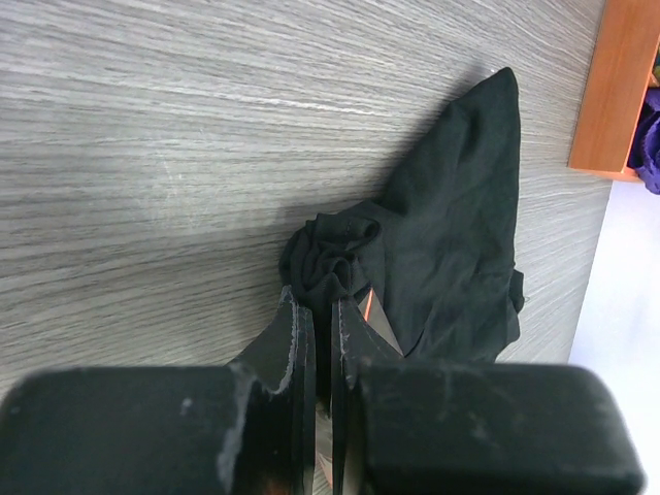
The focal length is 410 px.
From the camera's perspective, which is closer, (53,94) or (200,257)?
(53,94)

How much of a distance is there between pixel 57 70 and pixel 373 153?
0.130 meters

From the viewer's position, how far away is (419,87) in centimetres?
20.9

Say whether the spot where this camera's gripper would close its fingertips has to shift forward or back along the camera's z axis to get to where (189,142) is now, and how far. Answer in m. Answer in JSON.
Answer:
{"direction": "back", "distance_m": 0.018}

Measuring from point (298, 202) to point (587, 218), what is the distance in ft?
1.576

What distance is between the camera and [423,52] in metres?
0.205

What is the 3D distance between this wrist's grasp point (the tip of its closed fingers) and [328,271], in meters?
0.010

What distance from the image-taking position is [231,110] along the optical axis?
0.139m

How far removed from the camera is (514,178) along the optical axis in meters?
0.277

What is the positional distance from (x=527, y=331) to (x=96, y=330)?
432mm

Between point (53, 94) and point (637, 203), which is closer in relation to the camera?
point (53, 94)

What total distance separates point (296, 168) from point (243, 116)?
0.031 metres

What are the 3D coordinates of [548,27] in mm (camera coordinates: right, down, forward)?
(163, -167, 300)

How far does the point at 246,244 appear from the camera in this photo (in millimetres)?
157

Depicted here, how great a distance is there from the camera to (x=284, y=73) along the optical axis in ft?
0.494

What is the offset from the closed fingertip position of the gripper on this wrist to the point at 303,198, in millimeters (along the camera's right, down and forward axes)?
(-8, -40, 23)

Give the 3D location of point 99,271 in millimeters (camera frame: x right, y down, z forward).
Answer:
(-70, 7, 122)

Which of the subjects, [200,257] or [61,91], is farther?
[200,257]

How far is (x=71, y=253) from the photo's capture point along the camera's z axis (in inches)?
4.53

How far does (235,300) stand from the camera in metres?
0.160

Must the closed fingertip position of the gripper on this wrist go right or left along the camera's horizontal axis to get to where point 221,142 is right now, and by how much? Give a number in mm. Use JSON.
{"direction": "left", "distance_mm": 35}

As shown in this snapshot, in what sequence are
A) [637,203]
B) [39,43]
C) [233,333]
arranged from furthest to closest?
[637,203] → [233,333] → [39,43]

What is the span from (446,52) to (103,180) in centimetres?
18.5

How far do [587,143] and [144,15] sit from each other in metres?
0.411

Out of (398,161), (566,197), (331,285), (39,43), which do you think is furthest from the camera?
(566,197)

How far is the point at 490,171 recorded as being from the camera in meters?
0.266

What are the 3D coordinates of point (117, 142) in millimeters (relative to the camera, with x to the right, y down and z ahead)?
(-62, -31, 117)
